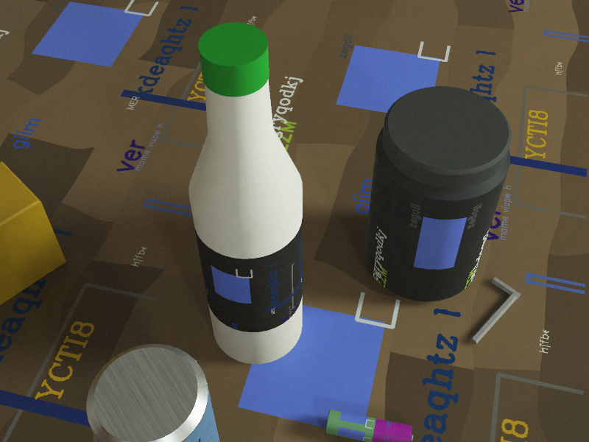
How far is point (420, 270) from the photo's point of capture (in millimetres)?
478

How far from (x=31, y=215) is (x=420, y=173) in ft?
0.821

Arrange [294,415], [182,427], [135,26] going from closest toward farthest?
[182,427]
[294,415]
[135,26]

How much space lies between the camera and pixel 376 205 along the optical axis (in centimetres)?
46.9

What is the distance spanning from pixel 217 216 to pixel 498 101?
0.354m

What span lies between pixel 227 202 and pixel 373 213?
0.456 ft

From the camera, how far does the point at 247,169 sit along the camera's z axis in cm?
35.8

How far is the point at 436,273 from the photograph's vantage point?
479 mm

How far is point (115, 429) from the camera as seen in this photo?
31.4 centimetres

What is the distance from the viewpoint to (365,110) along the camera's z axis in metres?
0.633

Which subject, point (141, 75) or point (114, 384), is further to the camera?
point (141, 75)

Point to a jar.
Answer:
(435, 191)

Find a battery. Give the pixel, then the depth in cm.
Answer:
(367, 428), 44.0 cm

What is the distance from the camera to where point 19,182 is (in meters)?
0.491

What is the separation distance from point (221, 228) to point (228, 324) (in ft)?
0.313

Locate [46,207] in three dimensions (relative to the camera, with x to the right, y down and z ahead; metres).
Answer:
(-0.188, -0.010, 0.567)

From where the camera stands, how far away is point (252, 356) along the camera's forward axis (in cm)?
47.5

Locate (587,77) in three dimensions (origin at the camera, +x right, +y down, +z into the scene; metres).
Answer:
(0.258, -0.126, 0.657)

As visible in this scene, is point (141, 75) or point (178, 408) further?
point (141, 75)
